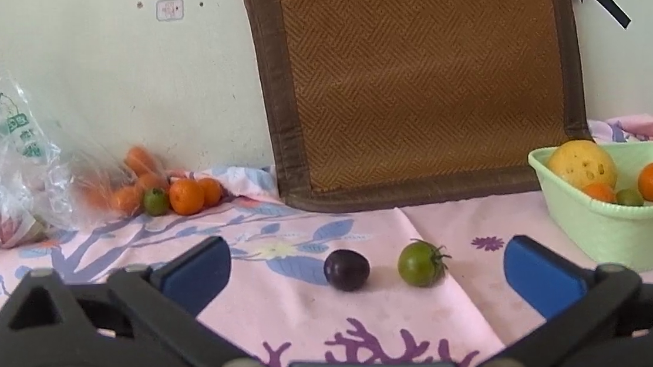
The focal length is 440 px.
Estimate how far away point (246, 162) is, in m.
0.496
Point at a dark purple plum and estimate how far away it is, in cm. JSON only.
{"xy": [345, 269], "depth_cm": 25.6}
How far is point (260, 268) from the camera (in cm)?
29.0
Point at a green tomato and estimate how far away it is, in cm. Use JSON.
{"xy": [420, 263], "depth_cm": 25.4}
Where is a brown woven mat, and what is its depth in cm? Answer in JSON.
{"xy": [409, 52], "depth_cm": 47.8}
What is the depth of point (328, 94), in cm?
47.7
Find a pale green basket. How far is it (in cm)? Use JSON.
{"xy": [620, 233], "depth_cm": 23.2}
